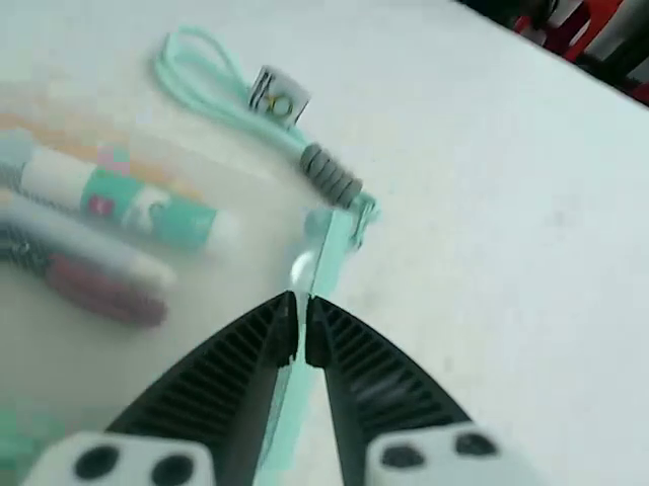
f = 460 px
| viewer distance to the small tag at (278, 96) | 10.0 inches |
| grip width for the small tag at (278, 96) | 1.2 inches |
